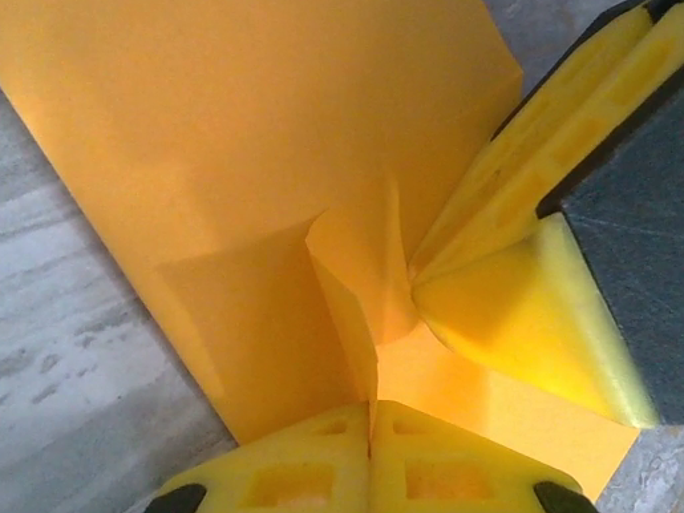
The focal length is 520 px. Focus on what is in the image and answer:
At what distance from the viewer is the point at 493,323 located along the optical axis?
0.258 feet

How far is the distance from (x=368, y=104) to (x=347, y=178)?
0.63 inches

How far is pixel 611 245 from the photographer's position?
0.198 feet

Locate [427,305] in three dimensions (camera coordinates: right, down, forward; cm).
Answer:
(1.5, 0.8, 8.9)

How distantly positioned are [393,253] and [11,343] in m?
0.063

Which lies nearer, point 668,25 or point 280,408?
point 668,25

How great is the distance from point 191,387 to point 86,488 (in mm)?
19

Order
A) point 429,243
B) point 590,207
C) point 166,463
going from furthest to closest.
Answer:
point 429,243, point 166,463, point 590,207

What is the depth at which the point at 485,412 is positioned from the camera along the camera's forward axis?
111 mm

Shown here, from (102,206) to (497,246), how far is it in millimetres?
56

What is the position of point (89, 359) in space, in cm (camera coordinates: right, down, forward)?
(-3.6, 1.5, 7.5)

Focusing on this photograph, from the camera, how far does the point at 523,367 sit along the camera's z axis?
0.079 m

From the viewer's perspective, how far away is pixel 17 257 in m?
0.071

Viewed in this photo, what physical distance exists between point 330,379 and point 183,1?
0.068 m

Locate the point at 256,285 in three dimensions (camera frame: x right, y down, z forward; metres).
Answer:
(-0.014, 0.005, 0.086)

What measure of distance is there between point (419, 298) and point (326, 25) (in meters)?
0.053

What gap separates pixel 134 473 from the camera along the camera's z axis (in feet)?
0.254

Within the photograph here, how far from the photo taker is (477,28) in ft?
0.380

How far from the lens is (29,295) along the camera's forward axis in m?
0.072

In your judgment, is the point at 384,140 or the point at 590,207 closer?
the point at 590,207

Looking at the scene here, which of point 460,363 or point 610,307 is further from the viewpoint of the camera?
point 460,363

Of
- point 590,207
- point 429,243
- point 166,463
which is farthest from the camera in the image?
point 429,243

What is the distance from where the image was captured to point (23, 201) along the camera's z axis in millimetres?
72
